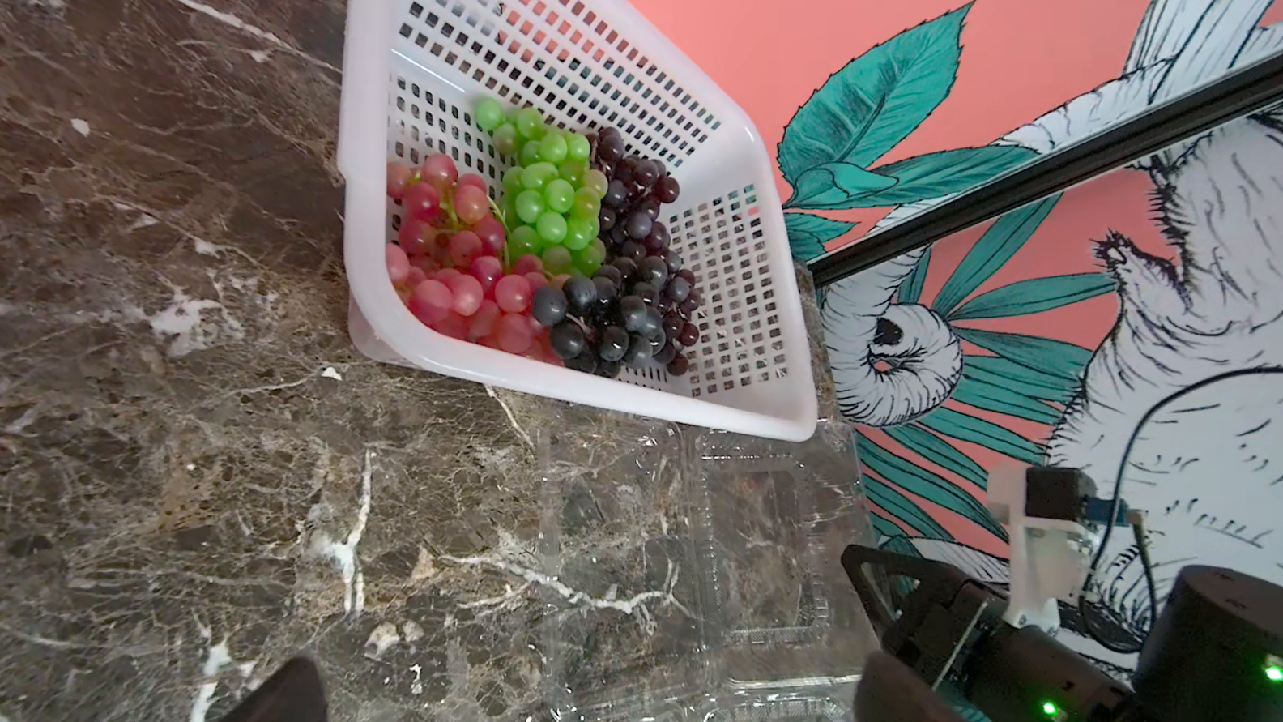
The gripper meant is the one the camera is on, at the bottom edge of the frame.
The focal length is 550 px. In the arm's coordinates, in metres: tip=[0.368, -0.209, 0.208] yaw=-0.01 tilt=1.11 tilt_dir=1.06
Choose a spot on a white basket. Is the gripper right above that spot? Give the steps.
White basket: pixel (481, 13)
Spot straight below the gripper: (255, 662)
Gap right in the picture ~ 0.035 m
Gap up in the picture ~ 0.349 m
Picture right, in the arm's axes = (cos(yaw), sin(yaw)) = (cos(-0.01), sin(-0.01)) = (1.000, -0.010)
Picture up, in the arm's axes = (-sin(yaw), cos(yaw)) = (0.010, 1.000)
Move = gap right * picture right + gap up * picture up = 0.035 * (1.000, -0.010) + 0.349 * (0.010, 1.000) = (0.038, 0.349) m
Target = tip + move = (0.368, -0.209) + (0.038, 0.349) = (0.406, 0.140) m
Length of the move = sqrt(0.038**2 + 0.349**2) = 0.351 m
Lined up (within 0.02 m)? 0.351 >= 0.02, so no
